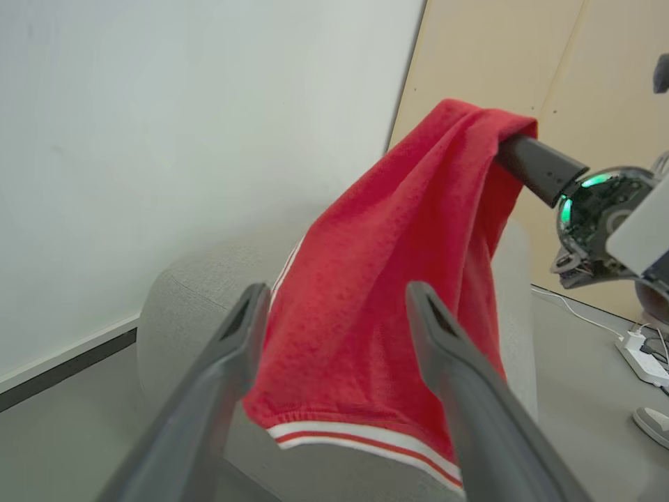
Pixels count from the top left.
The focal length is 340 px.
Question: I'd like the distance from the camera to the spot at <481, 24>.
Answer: approximately 1246 mm

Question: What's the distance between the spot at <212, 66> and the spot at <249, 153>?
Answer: approximately 227 mm

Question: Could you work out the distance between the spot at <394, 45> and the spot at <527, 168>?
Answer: approximately 1441 mm

